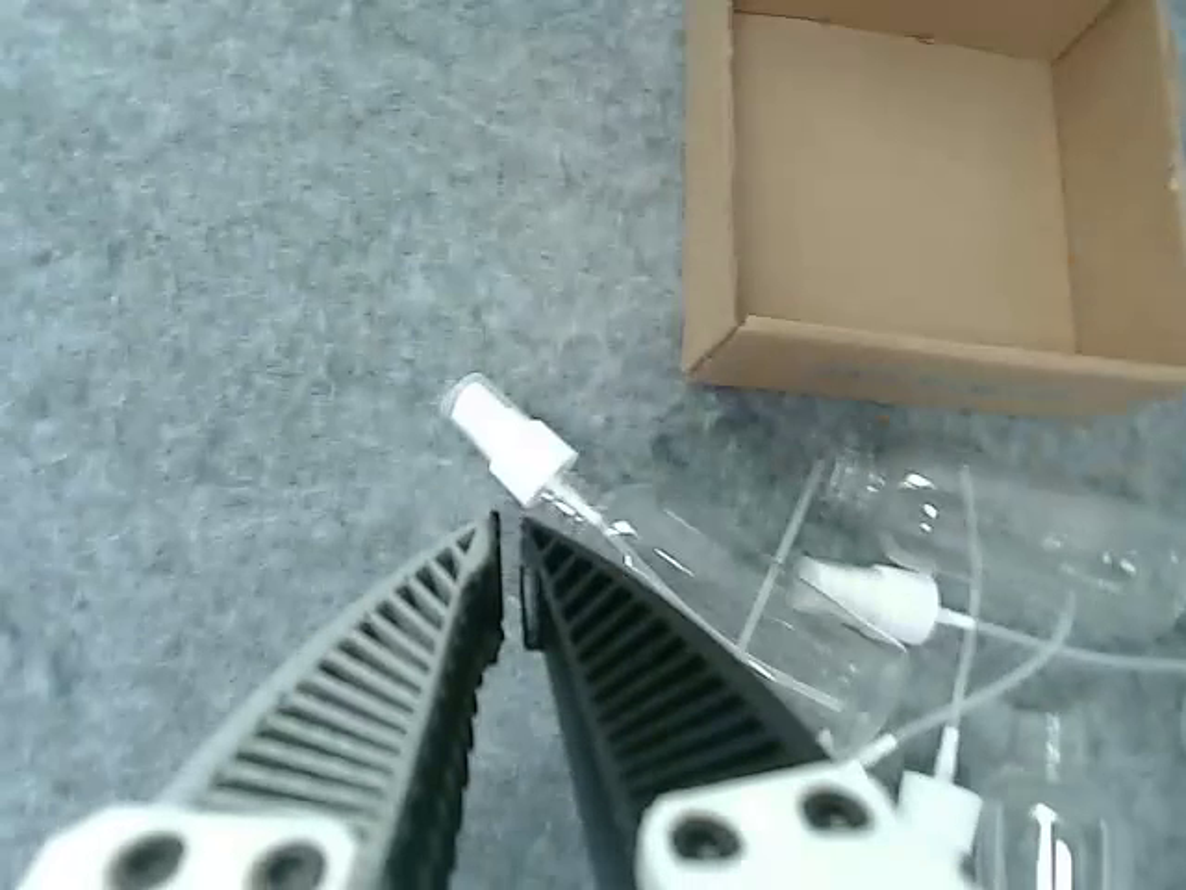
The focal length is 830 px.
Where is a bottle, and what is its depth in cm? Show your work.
Location: (1051, 538)
Endpoints: (985, 615), (1021, 478)
Size in pixels = √((1021 - 985)² + (615 - 478)²) = 142 px
True size ≈ 4.8 cm
Distance from the camera = focal length · true size / size in pixels = 830 · 4.8 / 142 = 28.1 cm
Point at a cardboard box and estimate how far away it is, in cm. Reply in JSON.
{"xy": [933, 212], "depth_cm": 30.2}
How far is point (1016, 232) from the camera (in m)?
0.305
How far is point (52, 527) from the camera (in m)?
0.237
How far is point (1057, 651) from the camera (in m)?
0.270
